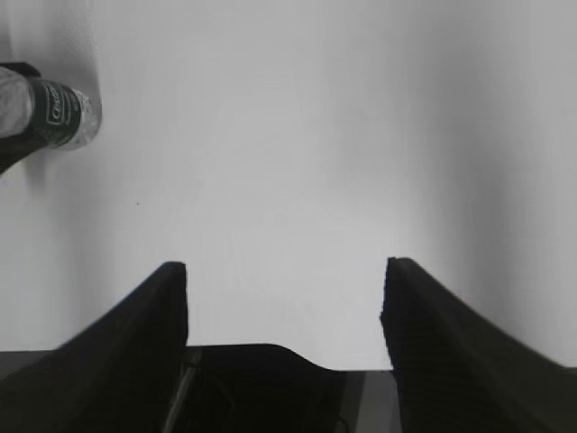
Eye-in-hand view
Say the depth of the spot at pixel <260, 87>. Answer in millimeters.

approx. 399mm

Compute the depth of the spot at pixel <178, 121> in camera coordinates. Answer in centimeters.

approx. 42.0cm

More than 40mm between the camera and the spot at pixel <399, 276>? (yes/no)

yes

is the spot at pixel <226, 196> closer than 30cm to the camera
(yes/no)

no

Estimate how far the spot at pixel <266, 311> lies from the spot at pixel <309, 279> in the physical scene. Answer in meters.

approx. 0.052m

